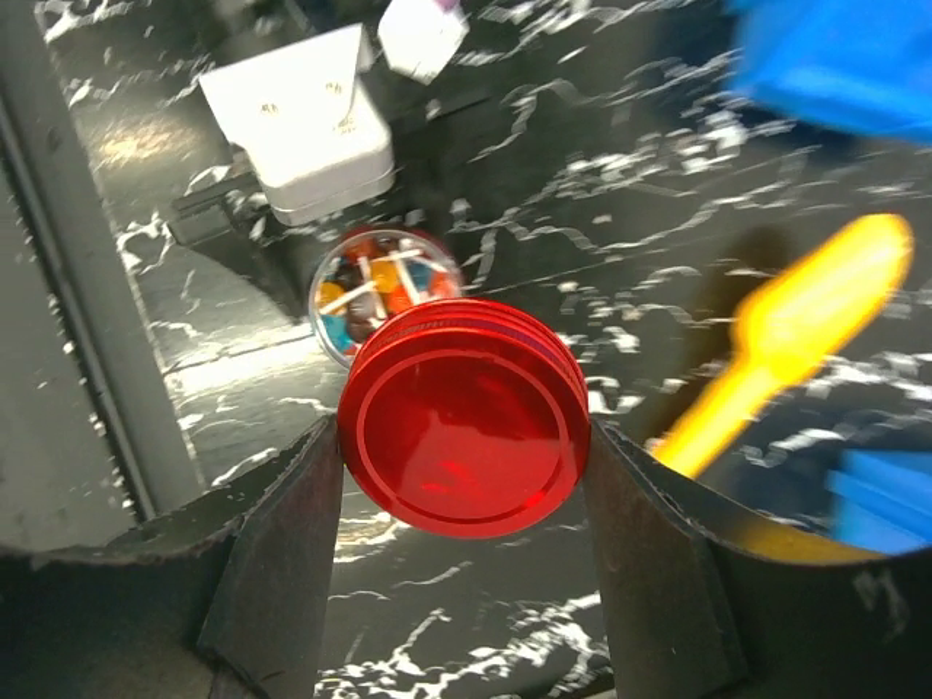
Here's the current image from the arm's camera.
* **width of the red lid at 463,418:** 60 mm
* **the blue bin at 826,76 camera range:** 322 mm
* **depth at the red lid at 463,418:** 138 mm
